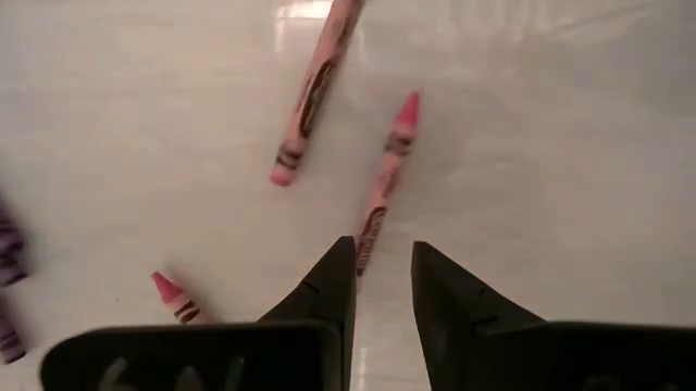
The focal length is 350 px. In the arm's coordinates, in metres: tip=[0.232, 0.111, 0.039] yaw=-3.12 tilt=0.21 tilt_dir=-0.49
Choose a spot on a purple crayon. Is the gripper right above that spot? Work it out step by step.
Purple crayon: pixel (13, 352)
Going straight down, the gripper lands at: (388, 235)
Offset right in the image ≈ -0.168 m
Offset up in the image ≈ -0.065 m
Image right, in the arm's axes = (cos(yaw), sin(yaw)) = (cos(-3.12), sin(-3.12)) = (-1.000, -0.022)
Image up, in the arm's axes = (-sin(yaw), cos(yaw)) = (0.022, -1.000)
Move = offset right * image right + offset up * image up = -0.168 * (-1.000, -0.022) + (-0.065) * (0.022, -1.000) = (0.167, 0.069) m
Target = tip + move = (0.232, 0.111) + (0.167, 0.069) = (0.399, 0.180) m
Length of the move = sqrt(0.167^2 + 0.069^2) = 0.181 m
Lined up (within 0.02 m)? 0.181 >= 0.02, so no
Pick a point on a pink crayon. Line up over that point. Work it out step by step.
Pink crayon: pixel (402, 137)
Going straight down, the gripper lands at: (388, 235)
Offset right in the image ≈ 0.004 m
Offset up in the image ≈ 0.035 m
Image right, in the arm's axes = (cos(yaw), sin(yaw)) = (cos(-3.12), sin(-3.12)) = (-1.000, -0.022)
Image up, in the arm's axes = (-sin(yaw), cos(yaw)) = (0.022, -1.000)
Move = offset right * image right + offset up * image up = 0.004 * (-1.000, -0.022) + 0.035 * (0.022, -1.000) = (-0.003, -0.035) m
Target = tip + move = (0.232, 0.111) + (-0.003, -0.035) = (0.229, 0.076) m
Length of the move = sqrt((-0.003)^2 + (-0.035)^2) = 0.035 m
Lined up before moving (within 0.02 m)? 0.035 >= 0.02, so no
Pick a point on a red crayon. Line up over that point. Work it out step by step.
Red crayon: pixel (182, 305)
Going straight down, the gripper lands at: (388, 235)
Offset right in the image ≈ -0.083 m
Offset up in the image ≈ -0.035 m
Image right, in the arm's axes = (cos(yaw), sin(yaw)) = (cos(-3.12), sin(-3.12)) = (-1.000, -0.022)
Image up, in the arm's axes = (-sin(yaw), cos(yaw)) = (0.022, -1.000)
Move = offset right * image right + offset up * image up = -0.083 * (-1.000, -0.022) + (-0.035) * (0.022, -1.000) = (0.082, 0.037) m
Target = tip + move = (0.232, 0.111) + (0.082, 0.037) = (0.314, 0.148) m
Length of the move = sqrt(0.082^2 + 0.037^2) = 0.090 m
Lined up before moving (within 0.02 m)? 0.090 >= 0.02, so no
